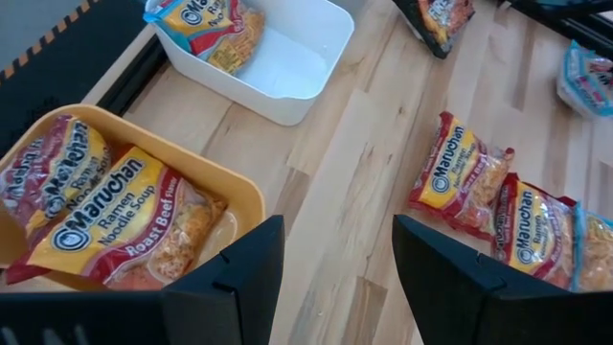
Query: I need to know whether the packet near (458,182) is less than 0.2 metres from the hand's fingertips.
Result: No.
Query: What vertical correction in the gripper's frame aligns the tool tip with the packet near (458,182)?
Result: 0.084 metres down.
